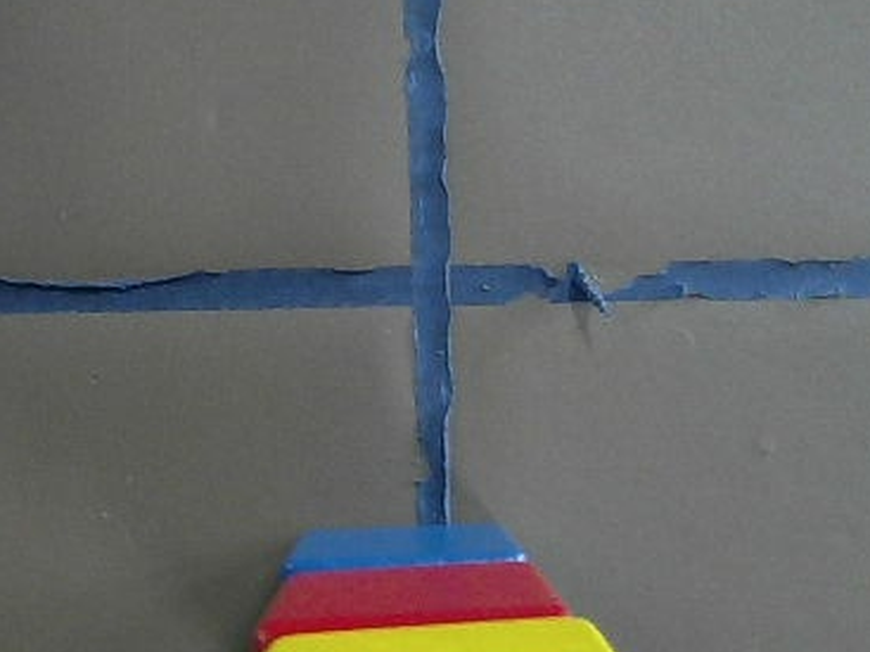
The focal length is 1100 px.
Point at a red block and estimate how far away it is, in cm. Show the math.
Pixel: (458, 593)
Endpoints: (264, 616), (544, 579)
Apparent span = √((544 − 264)² + (616 − 579)²) = 282 px
Actual span ≈ 4.9 cm
Distance = focal length × actual span ÷ apparent span = 1100 × 4.9 ÷ 282 = 19.1 cm
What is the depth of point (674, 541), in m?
0.27
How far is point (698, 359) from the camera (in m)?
0.27
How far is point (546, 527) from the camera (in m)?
0.27
